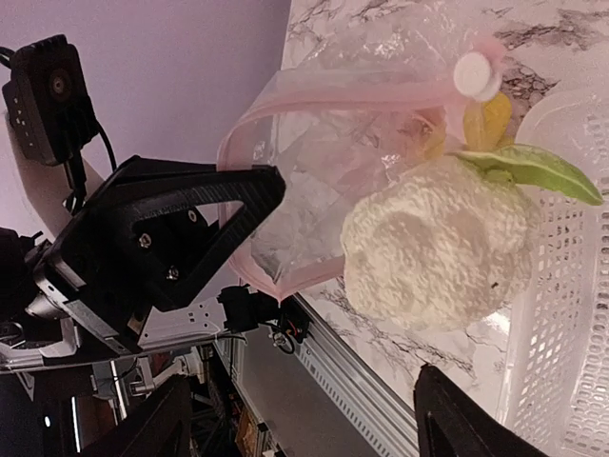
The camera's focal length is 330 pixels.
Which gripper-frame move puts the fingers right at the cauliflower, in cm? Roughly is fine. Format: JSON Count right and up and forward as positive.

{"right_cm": 6, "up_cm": 2, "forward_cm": 5}

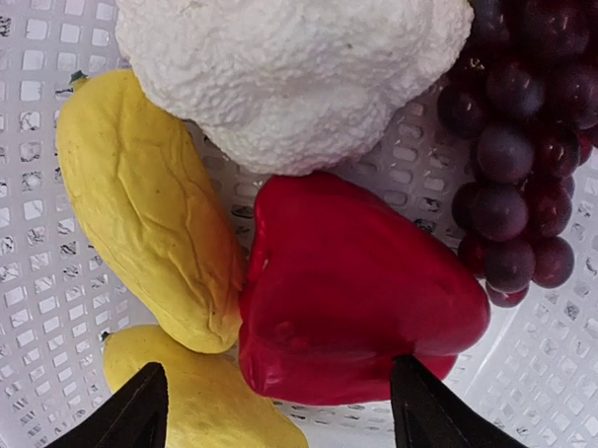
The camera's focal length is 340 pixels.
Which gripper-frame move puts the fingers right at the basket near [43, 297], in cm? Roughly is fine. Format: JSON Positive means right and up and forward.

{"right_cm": -9, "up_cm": 1, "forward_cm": 2}

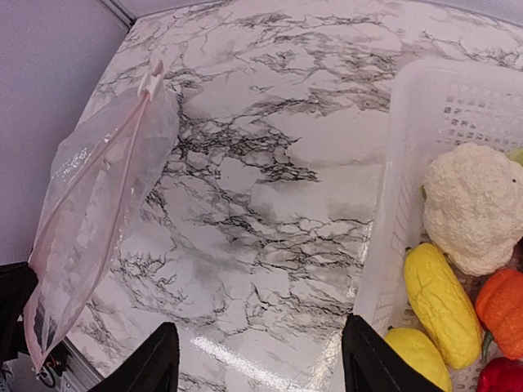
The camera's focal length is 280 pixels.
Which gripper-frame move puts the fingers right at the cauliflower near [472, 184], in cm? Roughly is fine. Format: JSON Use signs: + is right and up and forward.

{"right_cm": 17, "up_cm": 2, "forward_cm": 9}

